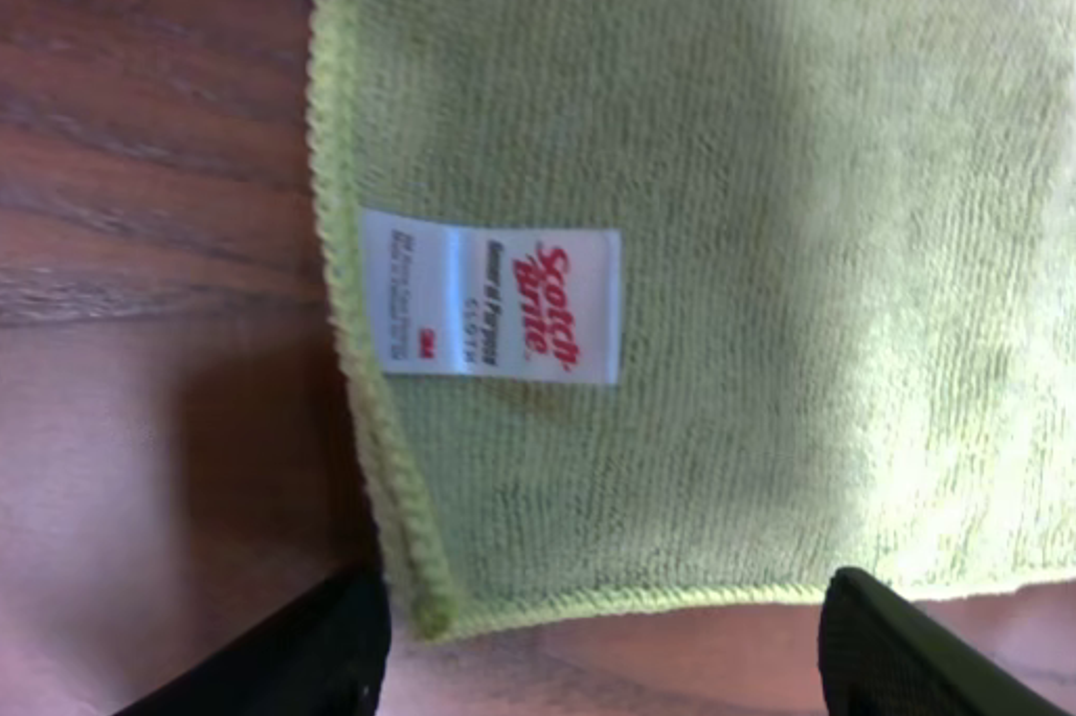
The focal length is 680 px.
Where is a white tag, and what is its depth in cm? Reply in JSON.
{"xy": [492, 302], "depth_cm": 9.8}
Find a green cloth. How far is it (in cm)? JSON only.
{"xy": [920, 176], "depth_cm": 12.3}
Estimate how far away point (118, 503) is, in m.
0.09
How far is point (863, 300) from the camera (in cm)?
12.3
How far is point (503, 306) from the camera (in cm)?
9.8
